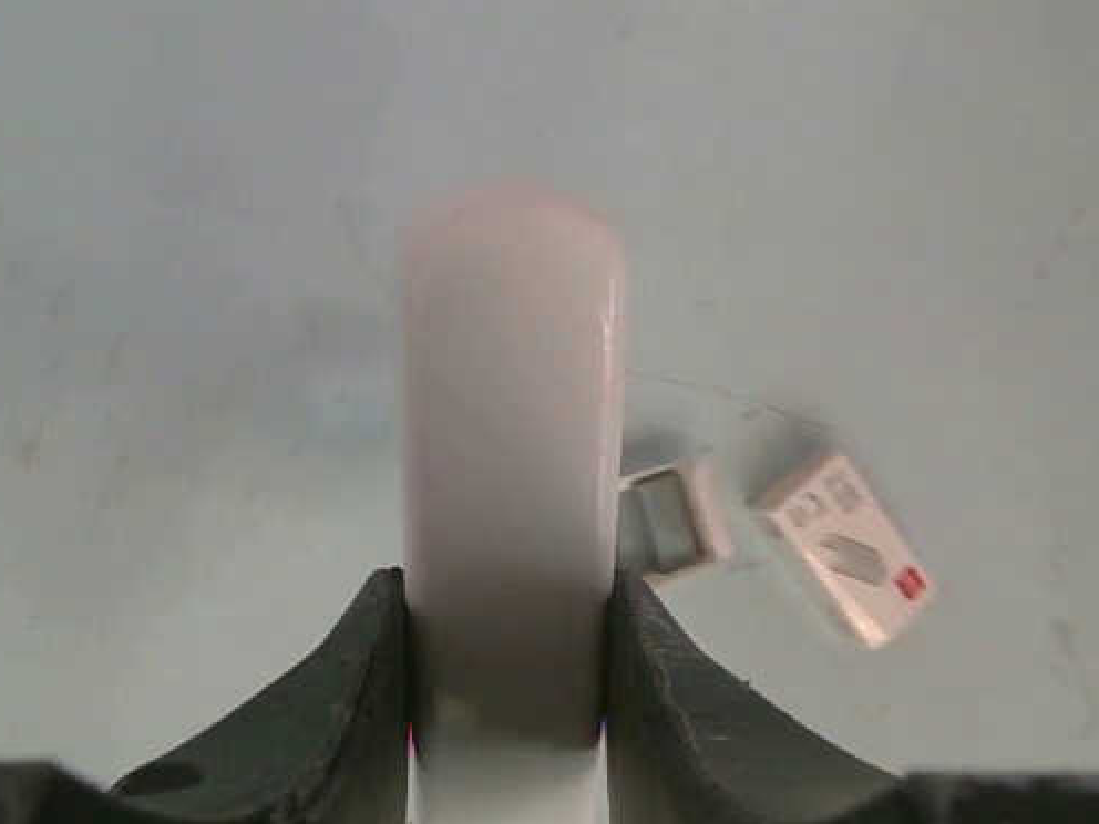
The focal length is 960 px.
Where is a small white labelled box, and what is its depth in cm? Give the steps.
Pixel: (840, 541)
Opposite edges: (794, 475), (903, 631)
Size in the image = √((903 − 794)² + (631 − 475)²) = 190 px
Real size ≈ 5.8 cm
Distance from the camera = focal length × real size / size in the image = 960 × 5.8 / 190 = 29.3 cm
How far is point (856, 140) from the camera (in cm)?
32.0
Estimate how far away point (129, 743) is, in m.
0.245
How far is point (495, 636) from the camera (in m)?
0.124
